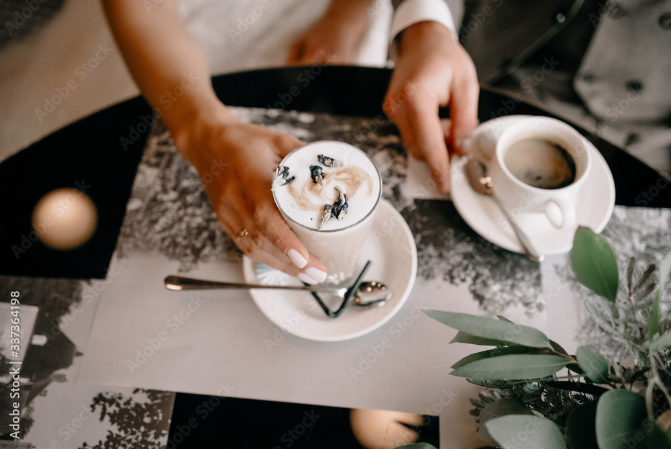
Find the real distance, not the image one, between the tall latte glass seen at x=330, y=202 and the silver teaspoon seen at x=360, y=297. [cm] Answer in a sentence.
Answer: The straight-line distance between the tall latte glass seen at x=330, y=202 and the silver teaspoon seen at x=360, y=297 is 9.2 centimeters.
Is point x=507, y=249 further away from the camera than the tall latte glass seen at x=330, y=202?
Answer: Yes
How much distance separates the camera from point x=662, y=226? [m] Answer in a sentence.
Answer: The estimated depth of point x=662, y=226 from the camera is 0.383 meters.
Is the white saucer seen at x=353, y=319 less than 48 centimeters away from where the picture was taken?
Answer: Yes
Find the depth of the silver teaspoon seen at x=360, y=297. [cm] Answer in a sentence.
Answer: The silver teaspoon seen at x=360, y=297 sits 35.4 centimeters from the camera.
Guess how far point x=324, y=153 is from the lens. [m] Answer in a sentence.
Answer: Point x=324, y=153 has a depth from the camera of 0.320 meters.
